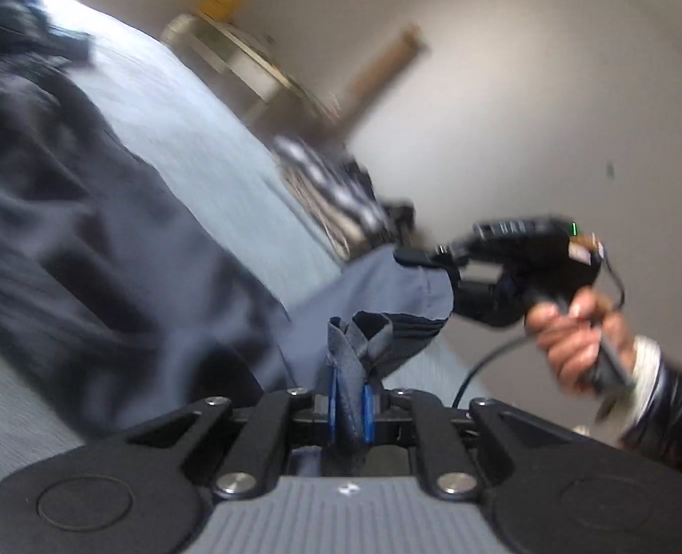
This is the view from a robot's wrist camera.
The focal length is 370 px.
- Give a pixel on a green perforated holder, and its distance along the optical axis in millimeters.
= no green perforated holder in this image
- Depth ordering question: the dark navy garment @ column 93, row 224 in front of point column 493, row 420 relative to the camera? Write 1 for yes and 0 for no.
= 0
